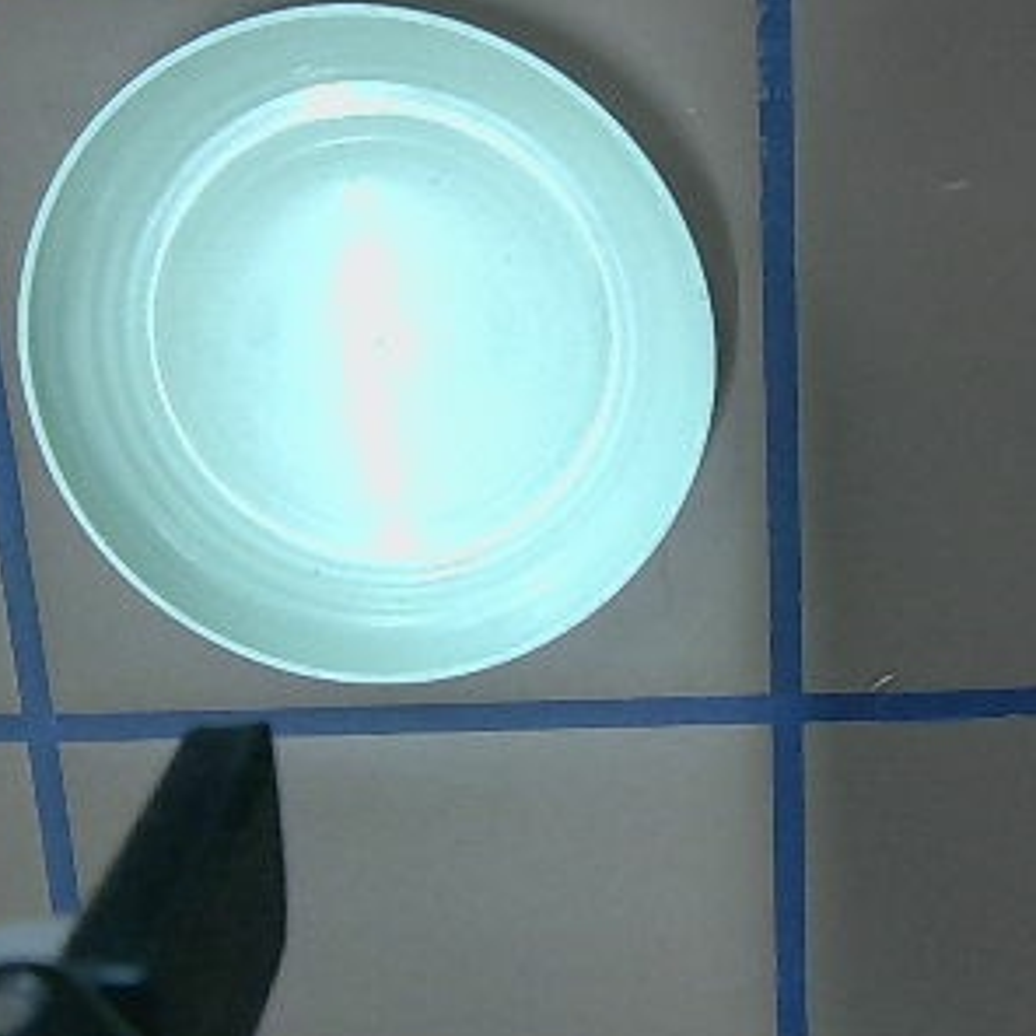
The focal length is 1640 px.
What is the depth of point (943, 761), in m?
0.518
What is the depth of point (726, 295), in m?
0.481
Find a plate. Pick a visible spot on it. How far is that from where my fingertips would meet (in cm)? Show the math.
Where the fingertips would meet: pixel (769, 754), depth ~ 15.9 cm
Plate: pixel (369, 327), depth ~ 47.8 cm
Forward = object depth - fingertip depth = 47.8 - 15.9 = 31.9 cm
Right of the fingertips ~ -9.4 cm
Down from the fingertips ~ -4.7 cm
Distance = sqrt(forward**2 + right**2 + down**2) = sqrt(31.9**2 + (-9.4)**2 + (-4.7)**2) = 33.6 cm
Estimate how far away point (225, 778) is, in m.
0.131
